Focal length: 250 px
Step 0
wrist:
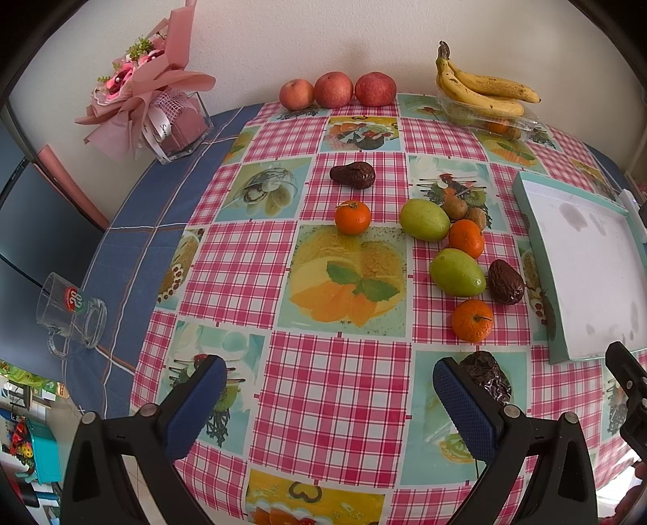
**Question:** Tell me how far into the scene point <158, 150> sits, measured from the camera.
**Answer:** 0.345 m

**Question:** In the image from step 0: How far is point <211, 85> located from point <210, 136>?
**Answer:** 0.175 m

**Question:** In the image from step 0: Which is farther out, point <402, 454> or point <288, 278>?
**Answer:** Point <288, 278>

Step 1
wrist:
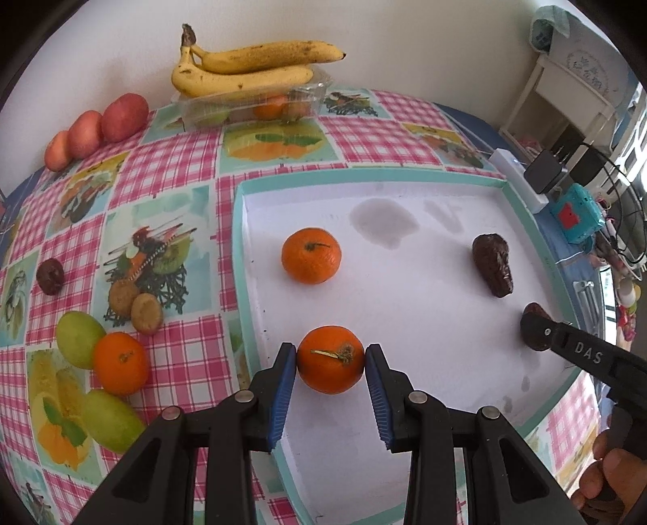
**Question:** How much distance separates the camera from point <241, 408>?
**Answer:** 0.067 m

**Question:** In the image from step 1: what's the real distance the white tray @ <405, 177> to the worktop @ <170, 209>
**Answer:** 0.208 m

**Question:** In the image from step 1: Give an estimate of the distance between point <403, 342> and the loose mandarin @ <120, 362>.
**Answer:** 0.177 m

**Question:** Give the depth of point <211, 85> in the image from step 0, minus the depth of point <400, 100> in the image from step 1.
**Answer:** -0.071 m

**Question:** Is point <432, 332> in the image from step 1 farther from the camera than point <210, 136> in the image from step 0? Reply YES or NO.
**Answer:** NO

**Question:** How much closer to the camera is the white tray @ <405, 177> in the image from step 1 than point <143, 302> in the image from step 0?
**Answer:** 0.067 m

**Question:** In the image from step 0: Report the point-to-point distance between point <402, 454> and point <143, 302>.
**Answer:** 0.341 m

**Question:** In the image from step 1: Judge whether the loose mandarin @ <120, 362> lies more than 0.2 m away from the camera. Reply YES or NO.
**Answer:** NO

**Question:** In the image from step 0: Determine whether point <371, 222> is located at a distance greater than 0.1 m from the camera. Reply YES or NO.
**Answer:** YES

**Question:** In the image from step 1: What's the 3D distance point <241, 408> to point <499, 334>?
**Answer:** 0.200 m

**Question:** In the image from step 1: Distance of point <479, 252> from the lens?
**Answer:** 0.178 m

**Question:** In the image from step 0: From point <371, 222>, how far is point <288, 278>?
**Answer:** 0.105 m

